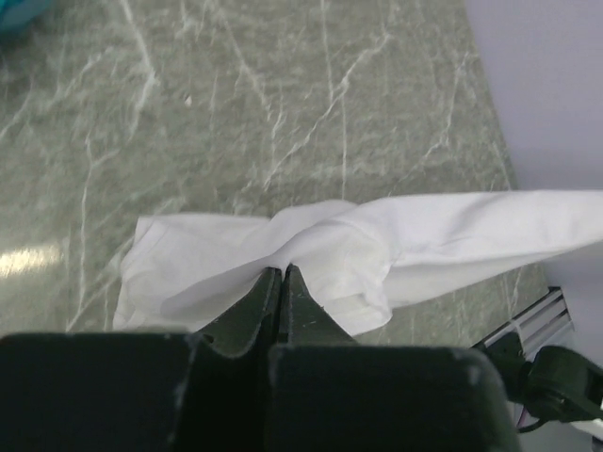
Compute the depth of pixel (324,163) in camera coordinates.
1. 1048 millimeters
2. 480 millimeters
2
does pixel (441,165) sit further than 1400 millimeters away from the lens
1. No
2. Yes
1
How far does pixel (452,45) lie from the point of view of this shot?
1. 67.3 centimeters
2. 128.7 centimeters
1
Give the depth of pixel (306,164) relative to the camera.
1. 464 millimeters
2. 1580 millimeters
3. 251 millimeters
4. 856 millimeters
1
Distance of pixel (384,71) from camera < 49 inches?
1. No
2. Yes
2
